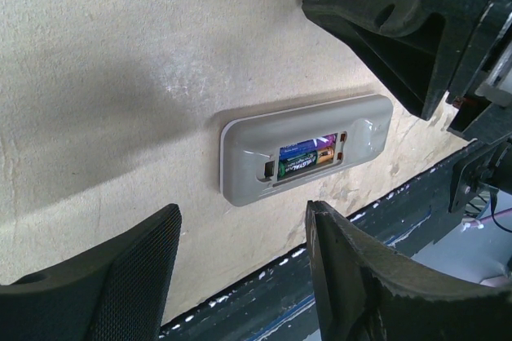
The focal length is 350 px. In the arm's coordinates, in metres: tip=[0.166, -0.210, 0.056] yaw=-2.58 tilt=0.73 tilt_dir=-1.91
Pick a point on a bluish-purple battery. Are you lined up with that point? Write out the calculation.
Bluish-purple battery: at (290, 151)
Spot straight below the gripper: (195, 162)
Offset right in the picture ≈ 0.047 m
Offset up in the picture ≈ 0.002 m
Picture right, in the arm's axes = (cos(yaw), sin(yaw)) = (cos(-2.58), sin(-2.58)) = (-0.846, -0.533)
Picture up, in the arm's axes = (-sin(yaw), cos(yaw)) = (0.533, -0.846)
Move = offset right × picture right + offset up × picture up = 0.047 × (-0.846, -0.533) + 0.002 × (0.533, -0.846) = (-0.039, -0.027) m
Target = tip + move = (0.166, -0.210) + (-0.039, -0.027) = (0.127, -0.237) m
Length of the move = √((-0.039)² + (-0.027)²) = 0.047 m
Lined up (within 0.02 m)? 0.047 ≥ 0.02, so no
